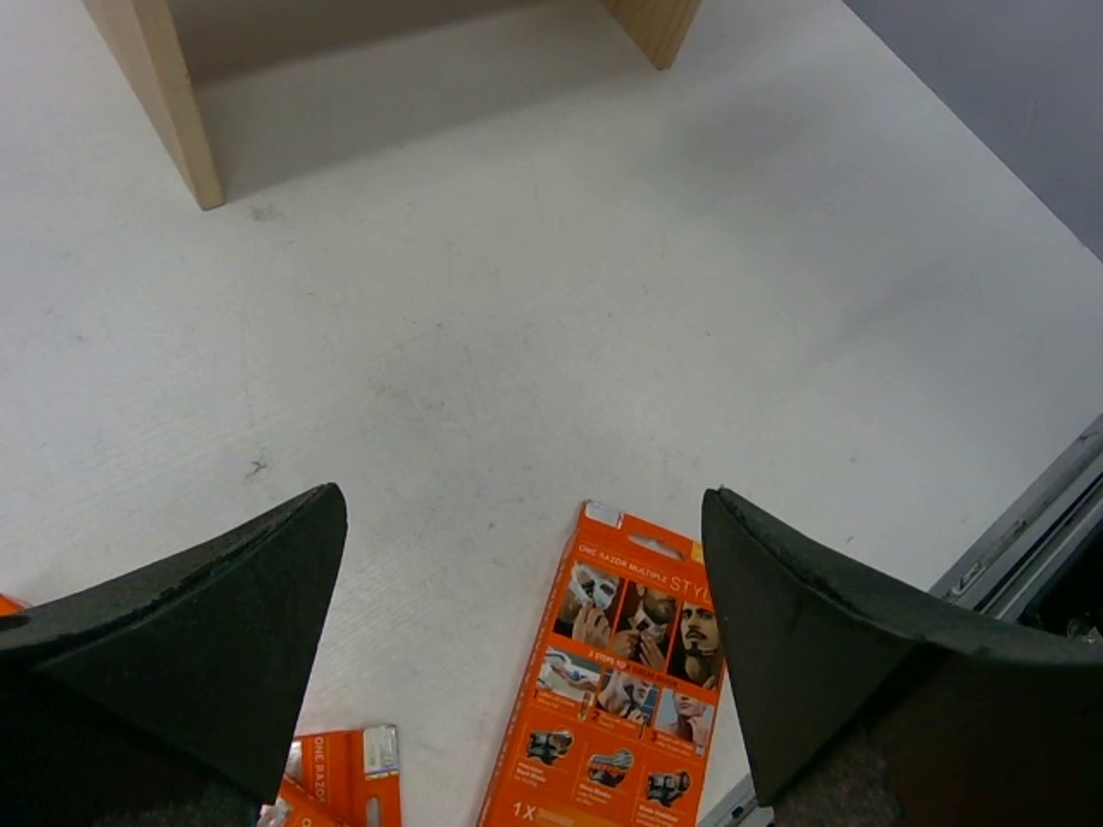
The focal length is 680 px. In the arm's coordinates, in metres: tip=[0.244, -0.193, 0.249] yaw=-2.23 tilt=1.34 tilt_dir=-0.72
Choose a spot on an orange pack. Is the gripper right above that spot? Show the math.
Orange pack: pixel (614, 710)
Spot straight below the gripper: (438, 640)
Gap right in the picture ≈ 0.089 m
Gap up in the picture ≈ -0.033 m
Picture right, in the arm's axes = (cos(yaw), sin(yaw)) = (cos(-2.23), sin(-2.23)) = (-0.612, -0.790)
Picture up, in the arm's axes = (-sin(yaw), cos(yaw)) = (0.790, -0.612)
Move = gap right × picture right + gap up × picture up = 0.089 × (-0.612, -0.790) + (-0.033) × (0.790, -0.612) = (-0.081, -0.050) m
Target = tip + move = (0.244, -0.193) + (-0.081, -0.050) = (0.163, -0.243) m
Length of the move = √((-0.081)² + (-0.050)²) = 0.095 m
Lined up (within 0.02 m)? 0.095 ≥ 0.02, so no
